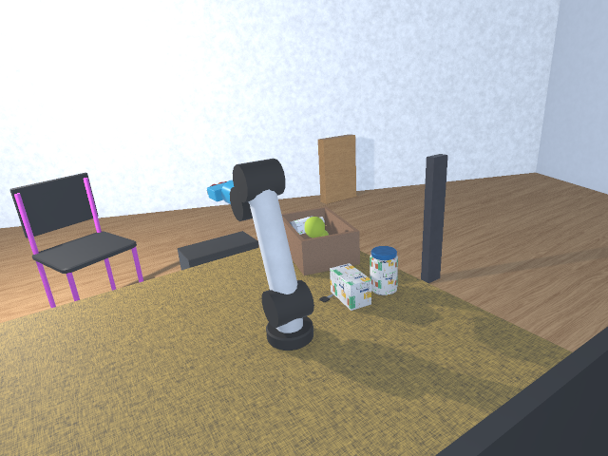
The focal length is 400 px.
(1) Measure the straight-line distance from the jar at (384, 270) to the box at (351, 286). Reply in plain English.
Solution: Approximately 119 millimeters.
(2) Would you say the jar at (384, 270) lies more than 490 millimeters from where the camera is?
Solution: yes
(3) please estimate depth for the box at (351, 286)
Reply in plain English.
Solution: Roughly 1070 millimeters from the viewpoint.
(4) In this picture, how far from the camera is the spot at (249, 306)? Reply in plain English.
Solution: It's roughly 1150 millimeters from the lens.
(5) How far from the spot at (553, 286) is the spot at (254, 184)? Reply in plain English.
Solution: I'd say 2375 millimeters.
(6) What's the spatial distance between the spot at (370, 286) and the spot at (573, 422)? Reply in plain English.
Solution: 662 millimeters or so.
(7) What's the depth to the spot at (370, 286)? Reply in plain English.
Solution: Maybe 1097 millimeters.
